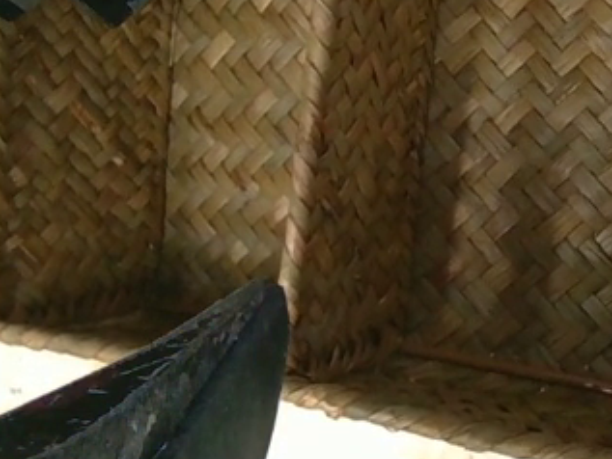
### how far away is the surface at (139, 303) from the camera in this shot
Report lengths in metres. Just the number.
0.262

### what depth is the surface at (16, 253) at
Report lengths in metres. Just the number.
0.223

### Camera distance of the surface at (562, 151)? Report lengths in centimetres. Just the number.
20.2

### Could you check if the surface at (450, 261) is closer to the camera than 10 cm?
No.

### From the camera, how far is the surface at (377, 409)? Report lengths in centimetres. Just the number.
16.3

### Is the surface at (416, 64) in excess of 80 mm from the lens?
Yes.

